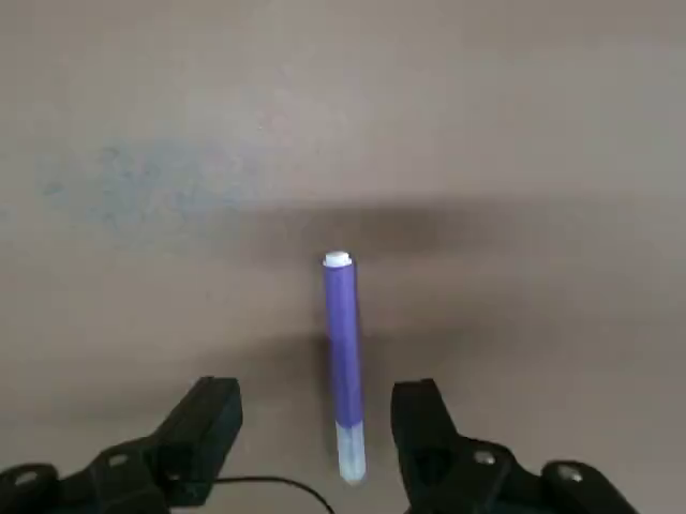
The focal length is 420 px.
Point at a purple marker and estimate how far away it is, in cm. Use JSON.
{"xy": [341, 365], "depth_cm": 22.6}
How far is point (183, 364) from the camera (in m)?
0.235
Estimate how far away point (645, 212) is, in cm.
21.8
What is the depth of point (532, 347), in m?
0.233
